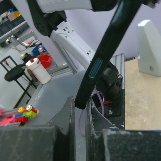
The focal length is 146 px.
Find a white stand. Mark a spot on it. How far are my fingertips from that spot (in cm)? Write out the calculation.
Where the fingertips would meet: pixel (80, 108), depth ≈ 14.8 cm
White stand: pixel (152, 50), depth ≈ 49.9 cm
Ahead = object depth − fingertip depth = 49.9 − 14.8 = 35.1 cm
Right of the fingertips ≈ 24.3 cm
Down from the fingertips ≈ -13.6 cm
Straight-line distance = √(ahead² + right² + down²) = √(35.1² + 24.3² + (-13.6)²) = 44.8 cm
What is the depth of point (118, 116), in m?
0.499
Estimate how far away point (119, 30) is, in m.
0.091
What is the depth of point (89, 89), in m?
0.120
